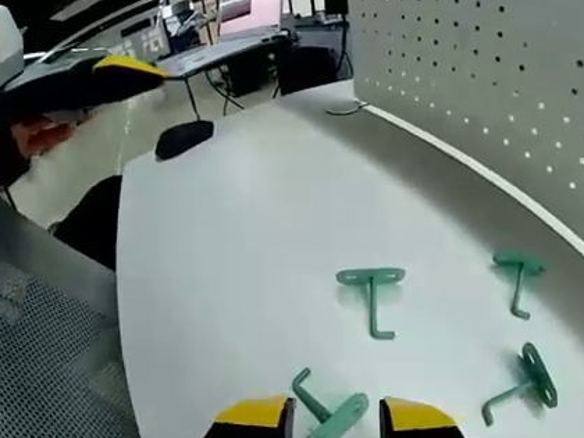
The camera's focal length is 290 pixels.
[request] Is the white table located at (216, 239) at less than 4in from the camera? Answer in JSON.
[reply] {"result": false}
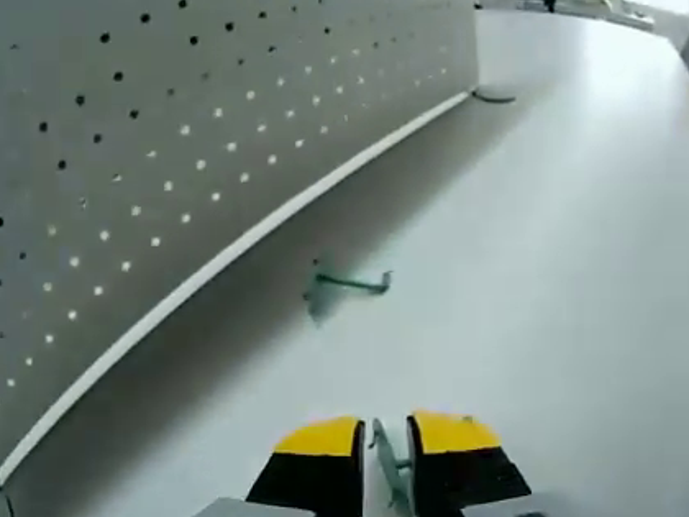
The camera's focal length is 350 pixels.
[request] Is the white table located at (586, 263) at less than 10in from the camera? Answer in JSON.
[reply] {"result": true}
